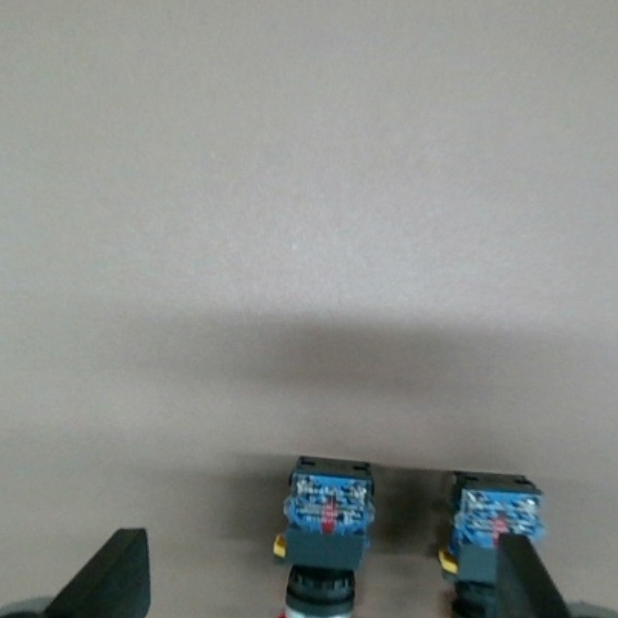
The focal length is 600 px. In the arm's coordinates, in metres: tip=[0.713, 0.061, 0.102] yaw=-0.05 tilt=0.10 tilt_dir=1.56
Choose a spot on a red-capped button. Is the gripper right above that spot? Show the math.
Red-capped button: pixel (321, 568)
Spot straight below the gripper: (340, 473)
Error right in the picture ≈ -0.008 m
Error up in the picture ≈ -0.039 m
Picture right, in the arm's axes = (cos(yaw), sin(yaw)) = (cos(-0.05), sin(-0.05)) = (0.999, -0.050)
Picture up, in the arm's axes = (-sin(yaw), cos(yaw)) = (0.050, 0.999)
Move = error right × picture right + error up × picture up = -0.008 × (0.999, -0.050) + (-0.039) × (0.050, 0.999) = (-0.010, -0.039) m
Target = tip + move = (0.713, 0.061) + (-0.010, -0.039) = (0.703, 0.022) m
Length of the move = √((-0.010)² + (-0.039)²) = 0.040 m
Lined up (within 0.02 m)? 0.040 ≥ 0.02, so no
